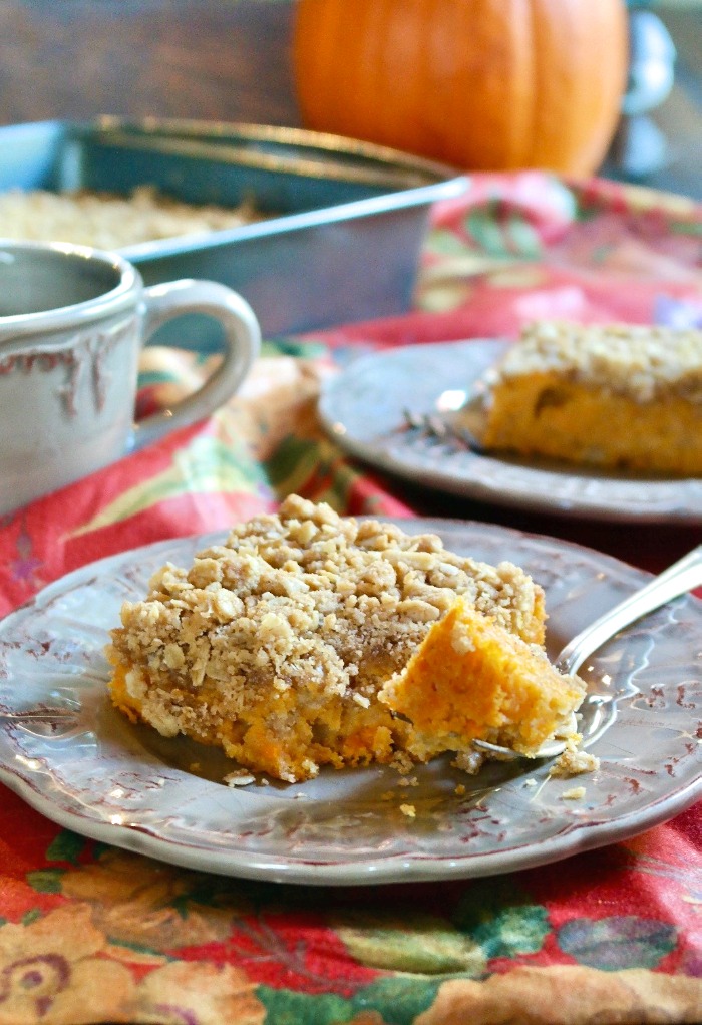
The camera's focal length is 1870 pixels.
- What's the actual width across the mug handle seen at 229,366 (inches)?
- My estimate is 1.4 in.
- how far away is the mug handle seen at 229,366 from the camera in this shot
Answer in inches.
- Roughly 23.9 in from the viewpoint.
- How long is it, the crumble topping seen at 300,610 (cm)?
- I'd guess 9.9 cm.
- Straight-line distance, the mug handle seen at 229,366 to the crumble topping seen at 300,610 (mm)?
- Best guess: 176 mm.
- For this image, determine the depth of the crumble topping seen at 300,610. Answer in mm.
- Approximately 447 mm.
